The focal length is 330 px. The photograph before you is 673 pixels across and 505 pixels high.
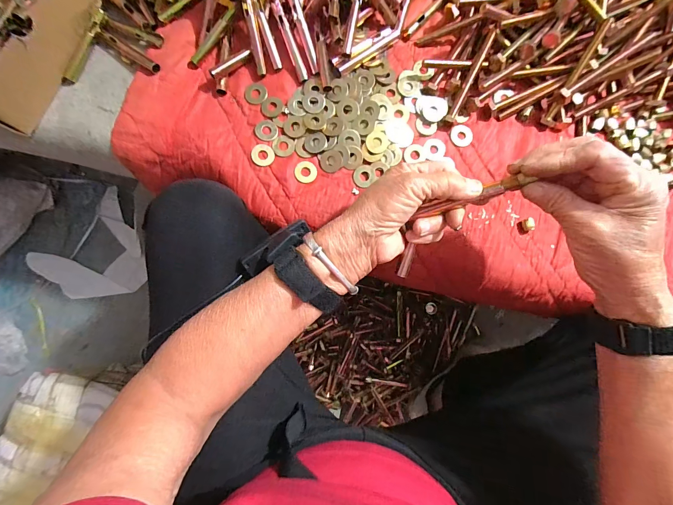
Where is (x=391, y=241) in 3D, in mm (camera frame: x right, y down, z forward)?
(46, -9, 274)

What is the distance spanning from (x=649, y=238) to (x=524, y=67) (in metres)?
0.249

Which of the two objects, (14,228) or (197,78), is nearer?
(197,78)

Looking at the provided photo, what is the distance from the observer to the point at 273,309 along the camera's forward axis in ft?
0.856

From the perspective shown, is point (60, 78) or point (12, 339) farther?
point (12, 339)

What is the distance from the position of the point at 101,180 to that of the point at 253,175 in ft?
2.110

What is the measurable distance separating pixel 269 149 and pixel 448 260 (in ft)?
0.763

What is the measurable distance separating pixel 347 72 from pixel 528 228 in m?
0.265

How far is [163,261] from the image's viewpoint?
29.8cm

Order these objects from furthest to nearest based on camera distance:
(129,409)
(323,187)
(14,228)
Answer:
1. (14,228)
2. (323,187)
3. (129,409)

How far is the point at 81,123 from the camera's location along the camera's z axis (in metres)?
0.375

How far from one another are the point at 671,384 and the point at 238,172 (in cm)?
40.2

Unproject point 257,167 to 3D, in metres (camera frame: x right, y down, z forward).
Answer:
(-0.086, -0.093, 0.356)

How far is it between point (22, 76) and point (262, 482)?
18.34 inches

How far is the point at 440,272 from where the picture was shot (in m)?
0.373

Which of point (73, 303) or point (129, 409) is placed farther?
point (73, 303)

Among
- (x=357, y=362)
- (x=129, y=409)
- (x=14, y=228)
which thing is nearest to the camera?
(x=129, y=409)

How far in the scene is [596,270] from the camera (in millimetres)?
239

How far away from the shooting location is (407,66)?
378 mm

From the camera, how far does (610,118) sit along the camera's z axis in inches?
14.55

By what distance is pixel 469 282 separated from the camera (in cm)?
37.1

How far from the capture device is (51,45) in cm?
35.0

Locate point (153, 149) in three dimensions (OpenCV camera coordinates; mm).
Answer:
(-204, -115, 364)
